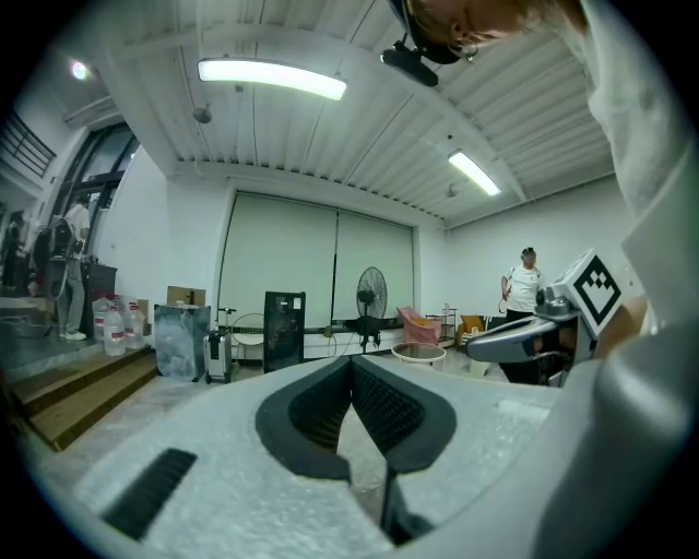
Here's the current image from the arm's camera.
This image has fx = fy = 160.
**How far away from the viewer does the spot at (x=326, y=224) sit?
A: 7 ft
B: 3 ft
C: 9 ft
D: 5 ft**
C

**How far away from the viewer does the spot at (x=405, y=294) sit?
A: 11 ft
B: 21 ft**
A

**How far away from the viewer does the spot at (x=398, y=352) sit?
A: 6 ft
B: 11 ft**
A

